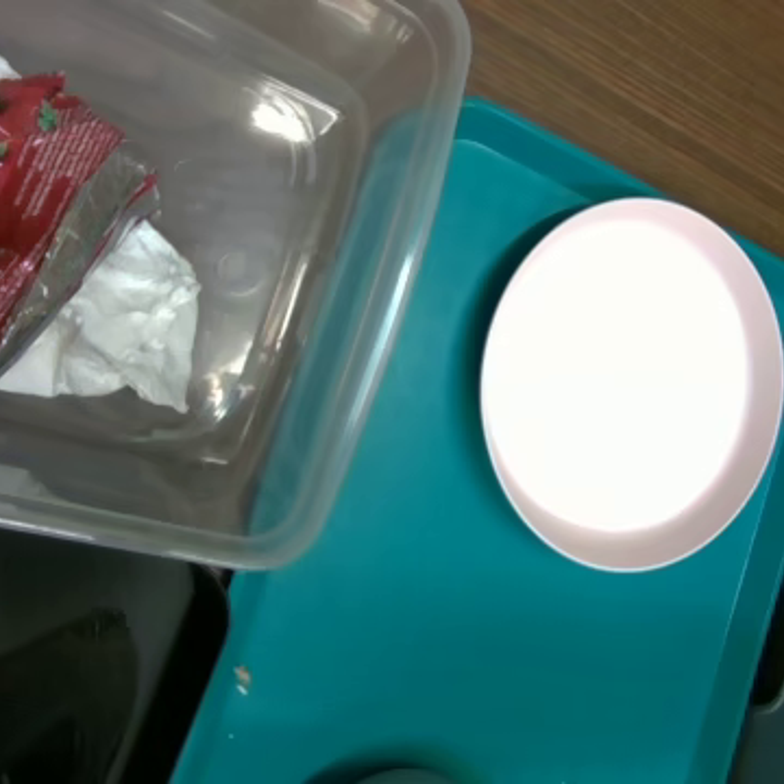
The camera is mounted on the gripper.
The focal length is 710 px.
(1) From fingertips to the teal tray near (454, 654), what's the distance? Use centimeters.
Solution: 26.9 cm
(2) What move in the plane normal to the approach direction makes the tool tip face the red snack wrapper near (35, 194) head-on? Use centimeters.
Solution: 13.3 cm left, 3.3 cm up
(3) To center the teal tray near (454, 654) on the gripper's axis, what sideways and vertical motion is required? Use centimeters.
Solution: 1.2 cm left, 19.5 cm down
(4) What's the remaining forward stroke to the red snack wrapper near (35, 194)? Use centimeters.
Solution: 14.6 cm
